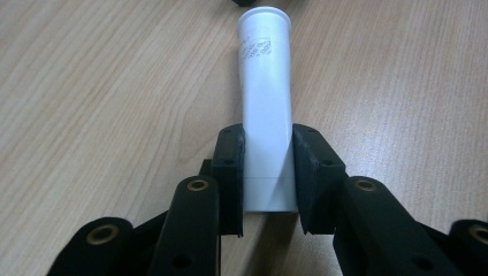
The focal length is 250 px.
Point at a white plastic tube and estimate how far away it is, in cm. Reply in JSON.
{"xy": [265, 25], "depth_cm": 9.8}
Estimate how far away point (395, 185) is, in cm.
10.7
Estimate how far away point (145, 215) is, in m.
0.106
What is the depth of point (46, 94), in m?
0.131
